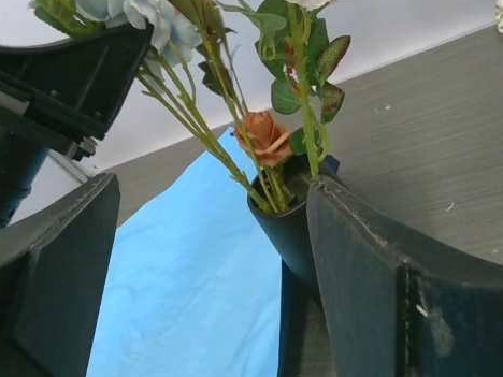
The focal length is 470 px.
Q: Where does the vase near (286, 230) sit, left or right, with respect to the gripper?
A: Right
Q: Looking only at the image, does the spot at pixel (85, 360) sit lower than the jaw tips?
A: Yes
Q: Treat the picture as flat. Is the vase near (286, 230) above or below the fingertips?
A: Below
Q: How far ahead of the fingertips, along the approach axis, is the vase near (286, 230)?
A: 8.8 cm
